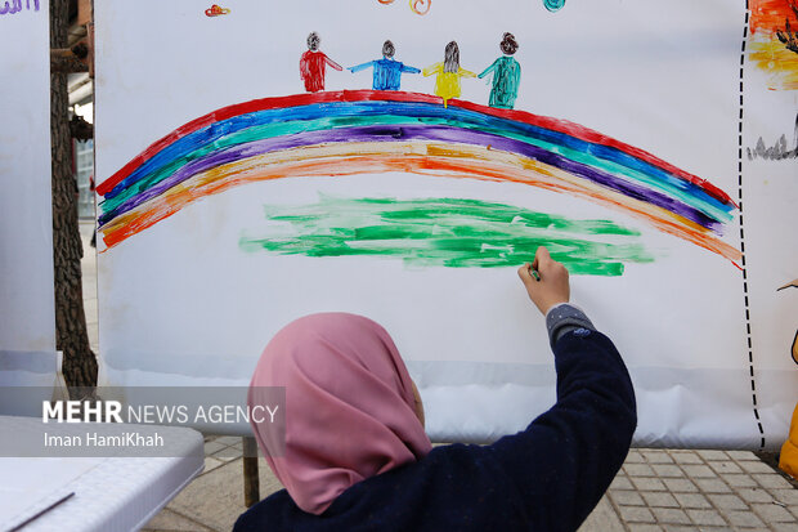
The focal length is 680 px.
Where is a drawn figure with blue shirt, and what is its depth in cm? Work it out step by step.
Location: (386, 70)
Opposite edges: (349, 68), (420, 70)
Span in the image = sqrt((420 - 349)^2 + (70 - 68)^2) = 71 px
Real span: about 12.6 cm
Distance from the camera = focal length * real span / span in the image = 680 * 12.6 / 71 = 120.7 cm
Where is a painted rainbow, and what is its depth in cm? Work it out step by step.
Location: (406, 147)
Opposite edges: (102, 183), (730, 199)
Span in the image = sqrt((730 - 102)^2 + (199 - 183)^2) = 628 px
Real span: about 112.2 cm
Distance from the camera = focal length * real span / span in the image = 680 * 112.2 / 628 = 121.5 cm
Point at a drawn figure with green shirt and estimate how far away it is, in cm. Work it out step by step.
Location: (505, 75)
Opposite edges: (501, 108), (509, 34)
Span in the image = sqrt((509 - 501)^2 + (108 - 34)^2) = 74 px
Real span: about 13.0 cm
Distance from the camera = focal length * real span / span in the image = 680 * 13.0 / 74 = 119.5 cm
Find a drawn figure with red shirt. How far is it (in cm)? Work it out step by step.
Location: (315, 65)
Opposite edges: (314, 31), (314, 92)
Span in the image = 92 - 31 = 61 px
Real span: about 10.9 cm
Distance from the camera = focal length * real span / span in the image = 680 * 10.9 / 61 = 121.5 cm
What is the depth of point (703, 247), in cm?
115.9
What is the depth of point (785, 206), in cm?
114.5
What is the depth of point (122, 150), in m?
1.293
